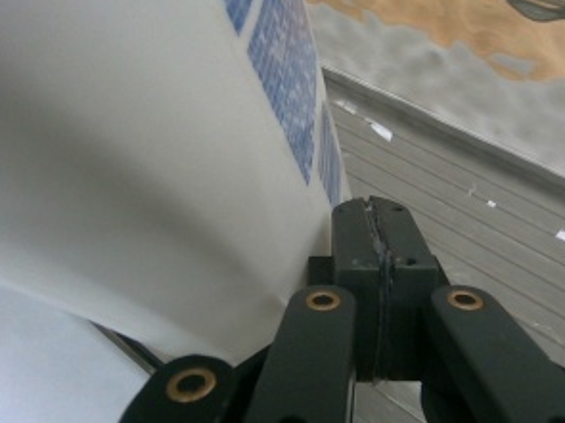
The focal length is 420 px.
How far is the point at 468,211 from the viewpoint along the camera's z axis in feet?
0.561

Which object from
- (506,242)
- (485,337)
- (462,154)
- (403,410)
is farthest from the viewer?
(462,154)

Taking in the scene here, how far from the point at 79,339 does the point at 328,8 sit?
0.179m

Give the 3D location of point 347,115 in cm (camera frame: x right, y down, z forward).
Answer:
(3.3, -4.8, 20.7)

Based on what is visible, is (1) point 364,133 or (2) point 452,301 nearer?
(2) point 452,301

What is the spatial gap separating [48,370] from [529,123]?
0.217 meters

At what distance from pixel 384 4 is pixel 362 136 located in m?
0.059

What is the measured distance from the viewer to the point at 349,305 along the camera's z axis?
6.9cm

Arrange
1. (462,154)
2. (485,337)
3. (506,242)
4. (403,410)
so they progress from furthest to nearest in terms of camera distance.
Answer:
(462,154) → (506,242) → (403,410) → (485,337)

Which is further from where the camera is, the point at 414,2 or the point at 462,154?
the point at 462,154

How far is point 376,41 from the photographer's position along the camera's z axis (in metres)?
0.187

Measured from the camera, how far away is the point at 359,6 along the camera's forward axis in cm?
17.9

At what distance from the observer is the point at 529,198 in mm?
169

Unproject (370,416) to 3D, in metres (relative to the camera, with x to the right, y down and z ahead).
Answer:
(0.031, 0.071, 0.142)

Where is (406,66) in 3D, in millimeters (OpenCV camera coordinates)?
(58, -67, 186)

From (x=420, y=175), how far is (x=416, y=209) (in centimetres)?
1.8

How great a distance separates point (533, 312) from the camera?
147mm

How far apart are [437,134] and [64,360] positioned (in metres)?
0.186

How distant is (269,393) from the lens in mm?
54

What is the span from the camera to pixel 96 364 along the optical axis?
170mm

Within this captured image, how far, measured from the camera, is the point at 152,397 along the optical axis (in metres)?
0.056

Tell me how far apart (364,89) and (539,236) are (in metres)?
0.110

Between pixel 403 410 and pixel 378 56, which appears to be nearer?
pixel 403 410
